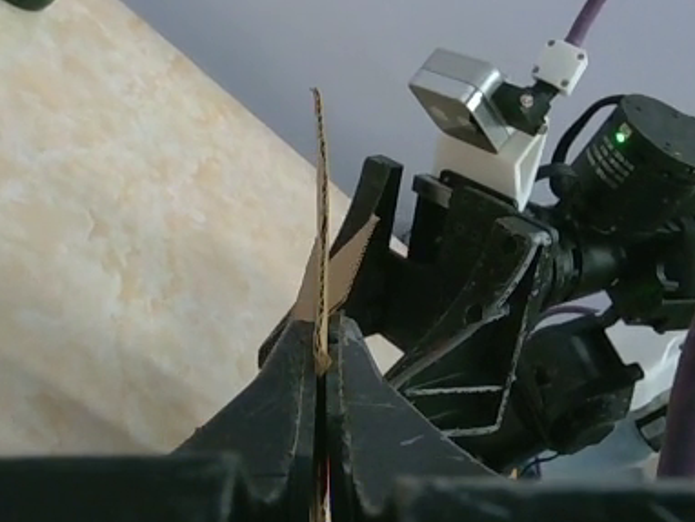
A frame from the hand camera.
> Checking: how far is pixel (386, 335) from my camera right now?
15.5 inches.
> From where this photo was taken, how far away is pixel (188, 431)?
15.9 inches.
> which one is more distant pixel (475, 270) or pixel (215, 119)
Pixel (215, 119).
